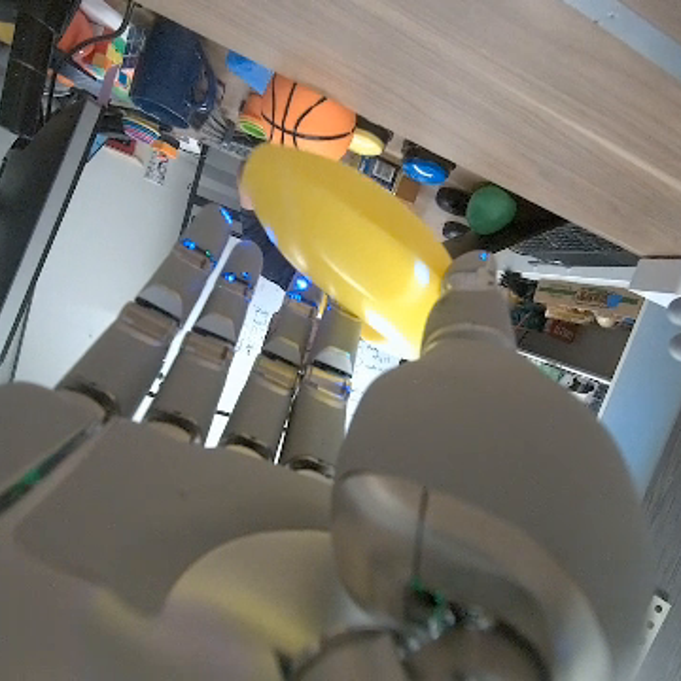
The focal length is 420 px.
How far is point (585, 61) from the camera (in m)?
0.272
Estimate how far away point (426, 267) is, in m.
0.127
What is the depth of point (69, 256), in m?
1.997
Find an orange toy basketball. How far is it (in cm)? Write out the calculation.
Pixel: (309, 122)
Edges: (264, 104), (350, 133)
Apparent size = √((350 − 264)² + (133 − 104)²) = 91 px
True size ≈ 10.2 cm
Depth = focal length × true size ÷ apparent size = 420 × 10.2 ÷ 91 = 47.1 cm
